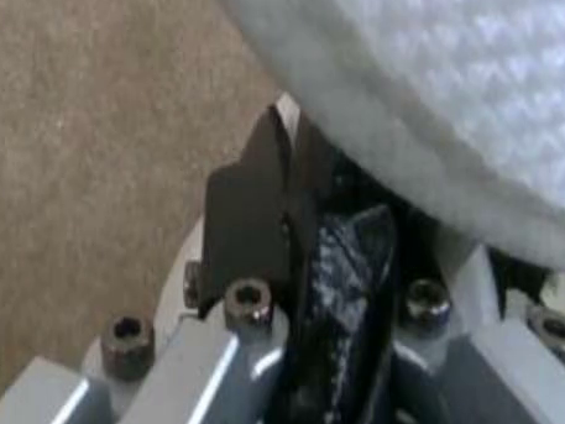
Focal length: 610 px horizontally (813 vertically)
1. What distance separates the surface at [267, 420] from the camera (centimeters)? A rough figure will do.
Somewhere near 10 cm.
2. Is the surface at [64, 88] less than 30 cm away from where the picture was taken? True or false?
false
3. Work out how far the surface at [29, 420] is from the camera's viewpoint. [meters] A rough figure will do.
That's 0.08 m.
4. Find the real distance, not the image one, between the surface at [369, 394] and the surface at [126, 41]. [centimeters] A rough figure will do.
Roughly 46 cm.
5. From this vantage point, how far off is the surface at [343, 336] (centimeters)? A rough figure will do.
That's 10 cm.
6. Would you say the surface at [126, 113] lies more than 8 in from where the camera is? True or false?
true
